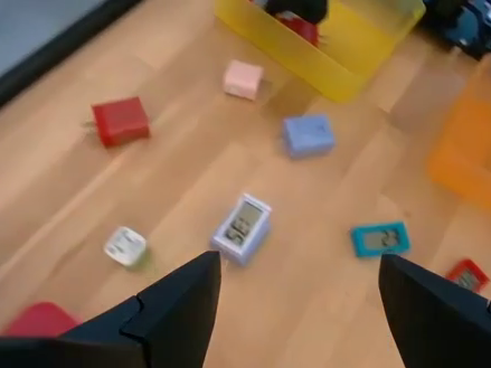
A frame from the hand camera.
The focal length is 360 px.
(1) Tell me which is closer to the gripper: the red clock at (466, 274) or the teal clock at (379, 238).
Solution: The teal clock.
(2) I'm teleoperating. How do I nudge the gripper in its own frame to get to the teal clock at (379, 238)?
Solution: Right: 0.122 meters / down: 0.125 meters / forward: 0.286 meters.
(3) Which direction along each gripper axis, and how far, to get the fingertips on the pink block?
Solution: Left: 0.040 meters / up: 0.055 meters / forward: 0.396 meters.
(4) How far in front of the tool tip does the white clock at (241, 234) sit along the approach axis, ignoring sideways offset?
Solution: 0.243 meters.
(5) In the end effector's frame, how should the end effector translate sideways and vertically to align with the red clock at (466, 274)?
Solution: Right: 0.224 meters / down: 0.164 meters.
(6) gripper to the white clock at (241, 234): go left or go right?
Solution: Left.
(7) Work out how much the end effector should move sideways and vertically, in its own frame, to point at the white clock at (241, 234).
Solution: Left: 0.036 meters / down: 0.100 meters.
